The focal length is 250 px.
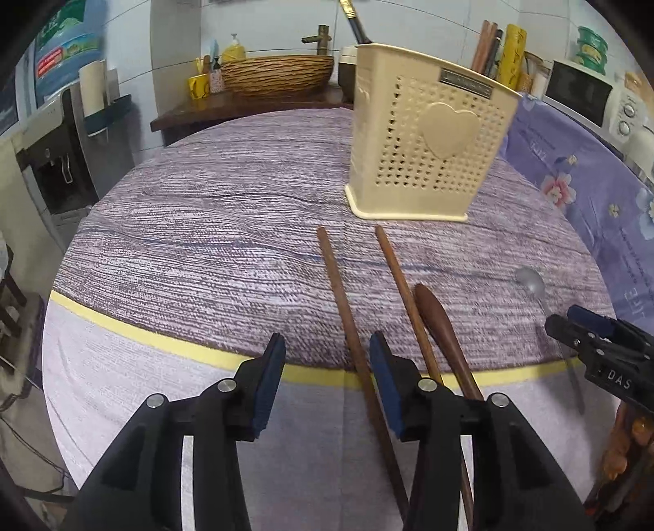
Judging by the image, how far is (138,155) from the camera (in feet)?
2.205

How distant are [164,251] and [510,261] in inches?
13.11

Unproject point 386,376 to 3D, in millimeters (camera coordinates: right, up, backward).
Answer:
(23, -39, -89)

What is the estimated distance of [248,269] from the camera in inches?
7.13

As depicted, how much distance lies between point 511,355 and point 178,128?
36.80 inches

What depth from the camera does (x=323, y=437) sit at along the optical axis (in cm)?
11.2

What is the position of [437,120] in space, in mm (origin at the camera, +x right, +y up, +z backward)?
(85, 118, -153)

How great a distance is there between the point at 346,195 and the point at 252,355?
7.22 inches

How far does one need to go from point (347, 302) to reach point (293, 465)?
0.109m

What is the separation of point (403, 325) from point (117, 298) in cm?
22.5

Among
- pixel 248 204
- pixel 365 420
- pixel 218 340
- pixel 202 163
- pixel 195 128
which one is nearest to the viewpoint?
pixel 365 420

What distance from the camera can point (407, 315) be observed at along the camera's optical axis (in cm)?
16.4

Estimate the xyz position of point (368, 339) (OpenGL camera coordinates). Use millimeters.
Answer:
(25, -41, -152)

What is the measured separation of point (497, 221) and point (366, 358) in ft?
0.797

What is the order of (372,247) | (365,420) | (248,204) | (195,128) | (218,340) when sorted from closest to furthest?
(365,420)
(218,340)
(372,247)
(248,204)
(195,128)

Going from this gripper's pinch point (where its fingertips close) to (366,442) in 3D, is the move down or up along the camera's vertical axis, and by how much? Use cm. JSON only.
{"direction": "down", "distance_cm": 5.5}

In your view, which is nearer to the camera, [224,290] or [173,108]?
[224,290]

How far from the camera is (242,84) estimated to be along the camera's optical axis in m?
0.558

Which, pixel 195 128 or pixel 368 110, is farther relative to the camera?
pixel 195 128

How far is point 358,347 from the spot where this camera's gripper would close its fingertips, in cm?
2.8

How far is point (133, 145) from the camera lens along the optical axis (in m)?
0.636

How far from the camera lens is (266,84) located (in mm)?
556

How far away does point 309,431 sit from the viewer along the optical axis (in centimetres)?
11.4

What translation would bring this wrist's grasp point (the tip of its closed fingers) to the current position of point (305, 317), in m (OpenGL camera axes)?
(-0.014, 0.007, -0.028)

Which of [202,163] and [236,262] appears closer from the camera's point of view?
[236,262]

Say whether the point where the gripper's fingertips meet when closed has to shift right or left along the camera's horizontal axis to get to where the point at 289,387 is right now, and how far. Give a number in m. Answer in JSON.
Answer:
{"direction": "left", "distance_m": 0.021}

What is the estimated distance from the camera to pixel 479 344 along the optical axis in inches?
5.94
